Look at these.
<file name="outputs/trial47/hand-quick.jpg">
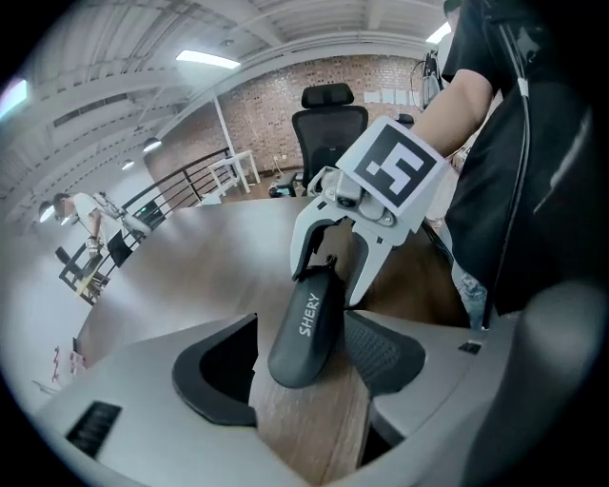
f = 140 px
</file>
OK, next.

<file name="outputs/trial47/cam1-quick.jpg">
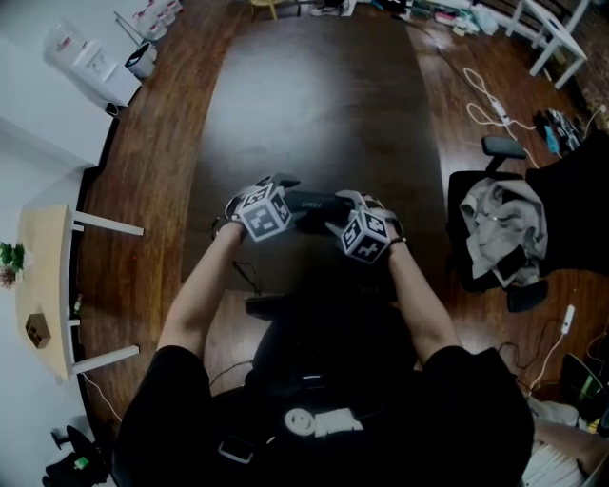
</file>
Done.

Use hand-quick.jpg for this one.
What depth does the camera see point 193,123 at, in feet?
9.6 ft
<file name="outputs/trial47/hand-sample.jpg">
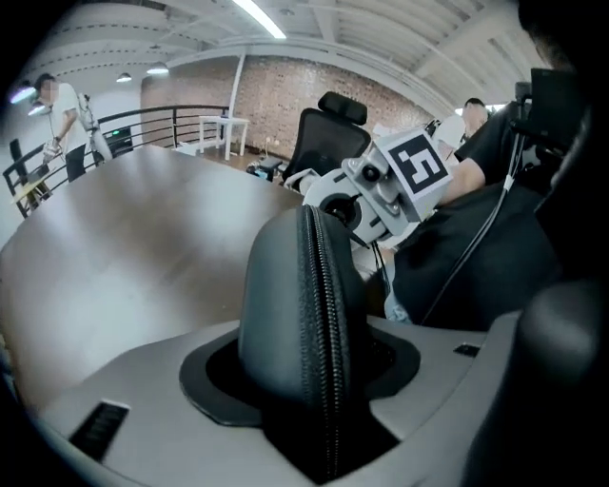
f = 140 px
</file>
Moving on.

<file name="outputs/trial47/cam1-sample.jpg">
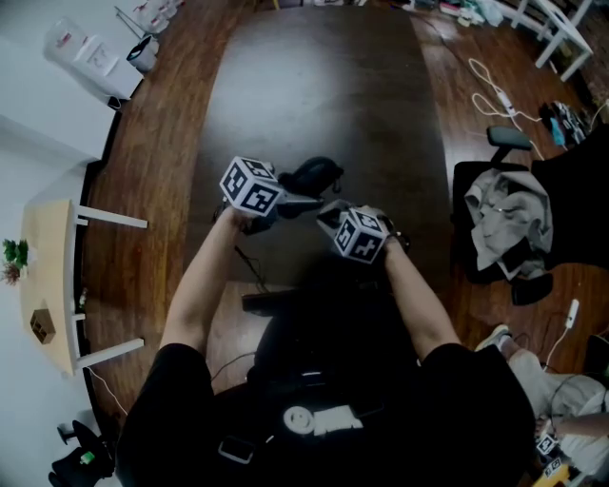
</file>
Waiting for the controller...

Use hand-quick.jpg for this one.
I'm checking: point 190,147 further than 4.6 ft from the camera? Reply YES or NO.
YES
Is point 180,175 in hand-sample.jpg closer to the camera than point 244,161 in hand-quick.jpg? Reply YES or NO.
YES
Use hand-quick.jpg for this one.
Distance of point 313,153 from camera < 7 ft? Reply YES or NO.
YES
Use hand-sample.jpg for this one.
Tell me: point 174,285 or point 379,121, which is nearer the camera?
point 174,285
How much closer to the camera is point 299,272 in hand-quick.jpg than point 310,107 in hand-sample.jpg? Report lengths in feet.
7.5 ft
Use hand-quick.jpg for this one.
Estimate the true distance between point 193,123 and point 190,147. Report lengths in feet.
2.6 ft
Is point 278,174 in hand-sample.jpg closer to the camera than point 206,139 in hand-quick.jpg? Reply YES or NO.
YES
